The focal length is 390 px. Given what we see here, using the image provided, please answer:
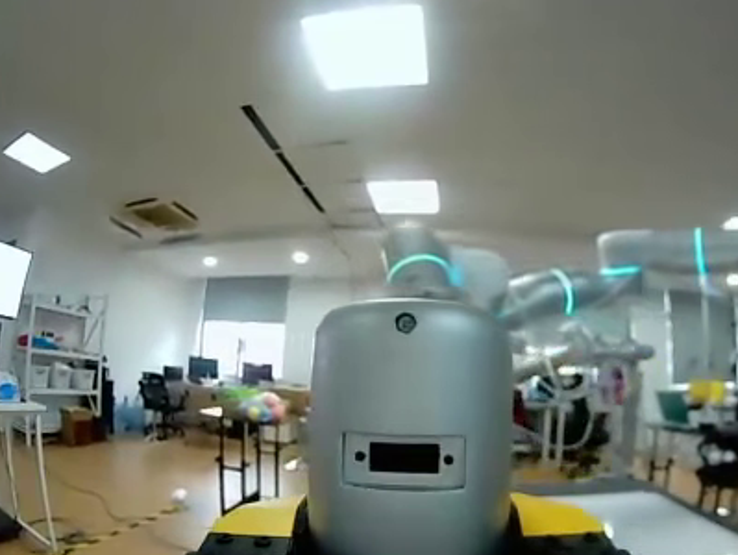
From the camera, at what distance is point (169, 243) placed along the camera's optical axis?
466.6cm

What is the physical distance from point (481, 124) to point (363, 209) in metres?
1.691

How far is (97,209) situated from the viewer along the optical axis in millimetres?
3666

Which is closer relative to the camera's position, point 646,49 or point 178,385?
point 646,49

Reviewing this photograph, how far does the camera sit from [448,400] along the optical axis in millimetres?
74

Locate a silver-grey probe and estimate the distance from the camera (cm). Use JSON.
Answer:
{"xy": [407, 426], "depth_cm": 7.3}

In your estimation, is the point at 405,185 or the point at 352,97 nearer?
the point at 352,97

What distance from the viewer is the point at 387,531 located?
0.224 ft

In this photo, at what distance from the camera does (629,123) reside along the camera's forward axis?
206.2 cm

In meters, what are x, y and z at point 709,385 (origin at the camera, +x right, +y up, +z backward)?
(3.919, -1.123, -3.141)

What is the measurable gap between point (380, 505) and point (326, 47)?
2.102 metres

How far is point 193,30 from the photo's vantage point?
65.93 inches

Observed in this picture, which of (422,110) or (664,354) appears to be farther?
(664,354)

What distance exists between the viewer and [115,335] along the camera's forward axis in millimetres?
4409

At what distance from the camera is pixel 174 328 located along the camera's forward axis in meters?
5.462

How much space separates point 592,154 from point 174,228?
4.400 m

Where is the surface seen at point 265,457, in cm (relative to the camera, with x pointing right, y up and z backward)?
(-109.0, -177.5, -356.6)

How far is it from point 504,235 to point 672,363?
9.727ft
